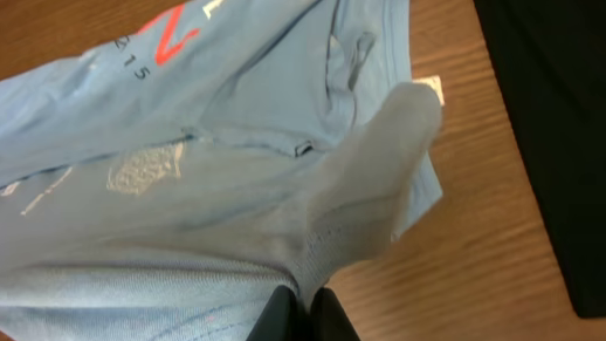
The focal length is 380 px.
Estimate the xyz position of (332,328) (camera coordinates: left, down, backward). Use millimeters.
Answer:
(-5, 29, -70)

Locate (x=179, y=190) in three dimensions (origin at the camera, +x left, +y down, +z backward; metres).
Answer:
(0.115, 0.018, -0.352)

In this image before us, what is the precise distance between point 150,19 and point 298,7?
0.153 metres

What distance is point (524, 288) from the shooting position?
328 millimetres

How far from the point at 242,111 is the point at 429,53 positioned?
0.177 m

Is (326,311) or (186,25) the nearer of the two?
(326,311)

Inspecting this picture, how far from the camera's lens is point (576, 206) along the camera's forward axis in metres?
0.316

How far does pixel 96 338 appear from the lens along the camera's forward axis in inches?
13.61

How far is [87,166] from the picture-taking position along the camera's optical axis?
37.7cm

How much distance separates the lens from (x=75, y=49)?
0.391 m

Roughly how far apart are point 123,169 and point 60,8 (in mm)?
187

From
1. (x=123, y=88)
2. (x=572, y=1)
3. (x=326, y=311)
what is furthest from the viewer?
(x=123, y=88)

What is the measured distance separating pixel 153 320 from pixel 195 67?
0.761 feet

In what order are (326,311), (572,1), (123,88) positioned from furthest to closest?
(123,88) > (572,1) > (326,311)

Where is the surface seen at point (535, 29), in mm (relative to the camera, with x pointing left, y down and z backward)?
(-195, -118, -316)

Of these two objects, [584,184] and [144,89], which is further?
[144,89]

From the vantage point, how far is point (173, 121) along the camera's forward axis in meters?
0.360

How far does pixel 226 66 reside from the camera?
13.83 inches

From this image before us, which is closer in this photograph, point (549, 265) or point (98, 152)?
point (549, 265)

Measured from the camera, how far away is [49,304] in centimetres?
35.0

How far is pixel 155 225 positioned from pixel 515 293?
32.7cm

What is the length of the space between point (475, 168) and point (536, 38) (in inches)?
4.68

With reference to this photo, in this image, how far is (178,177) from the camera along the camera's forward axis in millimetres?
356
